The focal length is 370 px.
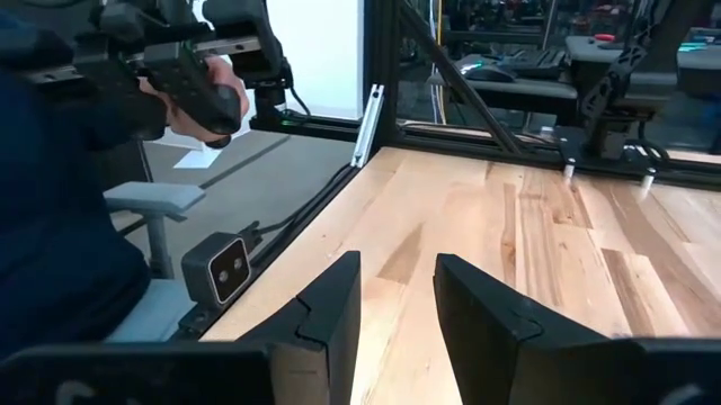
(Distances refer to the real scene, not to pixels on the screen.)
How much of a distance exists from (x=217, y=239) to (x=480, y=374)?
26.8cm

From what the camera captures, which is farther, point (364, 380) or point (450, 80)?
point (450, 80)

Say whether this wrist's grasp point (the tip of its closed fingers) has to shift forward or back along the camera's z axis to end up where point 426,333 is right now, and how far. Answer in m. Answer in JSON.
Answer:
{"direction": "forward", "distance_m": 0.177}

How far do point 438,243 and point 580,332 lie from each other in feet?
1.112

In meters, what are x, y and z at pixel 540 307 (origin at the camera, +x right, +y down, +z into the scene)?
(0.033, 0.020, 0.070)

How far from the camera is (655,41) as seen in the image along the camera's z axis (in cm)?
46.2

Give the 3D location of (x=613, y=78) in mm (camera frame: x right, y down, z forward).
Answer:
(348, -176, 516)

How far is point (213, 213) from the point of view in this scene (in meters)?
1.899

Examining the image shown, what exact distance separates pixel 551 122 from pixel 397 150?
1.521ft

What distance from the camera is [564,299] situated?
0.323 m

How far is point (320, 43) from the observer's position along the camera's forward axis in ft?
2.265

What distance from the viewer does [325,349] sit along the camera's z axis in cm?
5.5

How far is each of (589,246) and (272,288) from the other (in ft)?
1.104

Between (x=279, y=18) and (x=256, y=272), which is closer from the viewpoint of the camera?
(x=256, y=272)

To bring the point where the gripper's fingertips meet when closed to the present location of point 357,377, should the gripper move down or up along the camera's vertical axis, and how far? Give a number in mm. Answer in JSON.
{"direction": "down", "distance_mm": 103}

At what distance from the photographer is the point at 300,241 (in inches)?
15.57

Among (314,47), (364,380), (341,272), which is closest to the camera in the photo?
(341,272)

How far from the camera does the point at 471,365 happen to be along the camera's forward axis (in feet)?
0.257

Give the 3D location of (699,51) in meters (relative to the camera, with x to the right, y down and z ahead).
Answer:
(0.776, -0.354, 0.854)

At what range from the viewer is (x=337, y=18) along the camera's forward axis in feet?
2.148

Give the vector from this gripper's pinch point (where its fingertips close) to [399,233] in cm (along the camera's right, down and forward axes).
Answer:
(2.5, 1.7, 30.4)

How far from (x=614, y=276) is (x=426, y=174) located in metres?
0.279

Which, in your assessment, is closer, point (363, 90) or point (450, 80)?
point (450, 80)

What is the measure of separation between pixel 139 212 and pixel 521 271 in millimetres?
767

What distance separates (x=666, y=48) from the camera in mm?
464

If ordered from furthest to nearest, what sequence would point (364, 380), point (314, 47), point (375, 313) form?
point (314, 47)
point (375, 313)
point (364, 380)

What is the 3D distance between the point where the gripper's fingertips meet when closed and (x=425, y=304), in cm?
22.1
